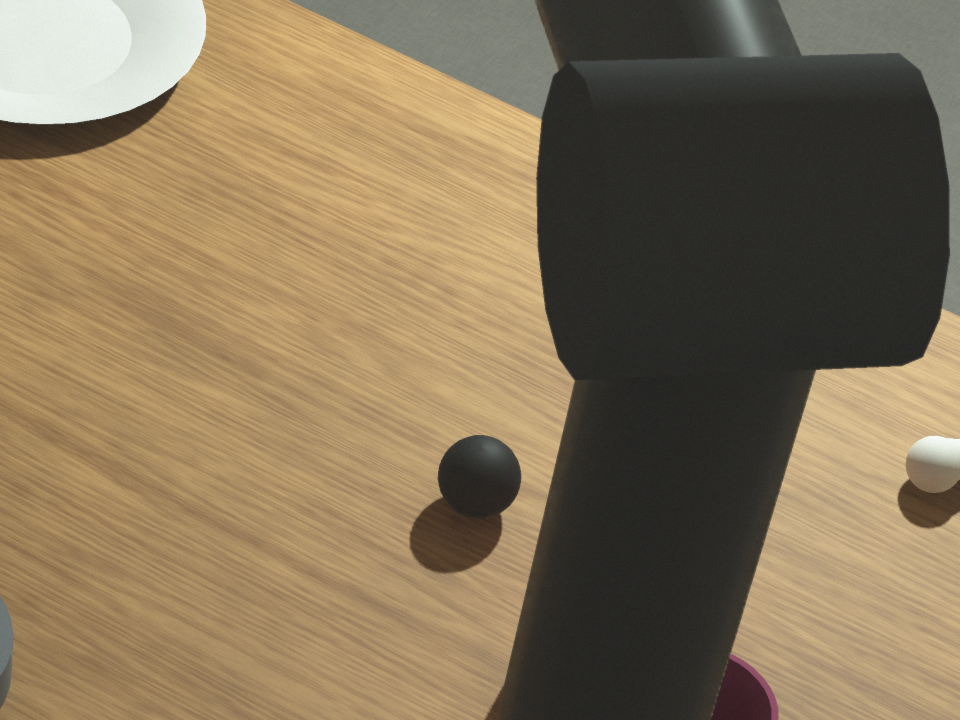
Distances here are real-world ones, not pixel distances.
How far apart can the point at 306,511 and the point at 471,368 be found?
134mm

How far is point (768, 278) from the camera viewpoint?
1030 mm

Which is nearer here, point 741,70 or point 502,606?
point 741,70

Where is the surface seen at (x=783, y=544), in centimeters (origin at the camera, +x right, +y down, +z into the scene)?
(14.6, 8.9, 195.4)

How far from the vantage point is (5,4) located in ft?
7.150

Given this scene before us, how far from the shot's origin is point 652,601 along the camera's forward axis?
1.142 meters

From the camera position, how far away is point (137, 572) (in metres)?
1.892

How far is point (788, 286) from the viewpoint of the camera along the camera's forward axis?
1.032 meters

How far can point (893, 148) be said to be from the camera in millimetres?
1036

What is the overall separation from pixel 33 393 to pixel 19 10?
0.954 feet

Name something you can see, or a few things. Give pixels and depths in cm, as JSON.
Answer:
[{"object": "ball", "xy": [479, 476], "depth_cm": 191.6}]

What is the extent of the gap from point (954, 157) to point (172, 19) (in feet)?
4.447

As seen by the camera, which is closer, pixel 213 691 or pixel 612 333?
pixel 612 333

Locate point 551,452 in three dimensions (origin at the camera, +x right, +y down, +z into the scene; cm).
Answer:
(3.5, 4.5, 198.2)

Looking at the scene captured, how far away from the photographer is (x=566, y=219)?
3.486 feet

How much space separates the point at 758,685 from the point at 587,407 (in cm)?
65.8

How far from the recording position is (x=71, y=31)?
2169mm

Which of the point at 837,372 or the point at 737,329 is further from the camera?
the point at 837,372
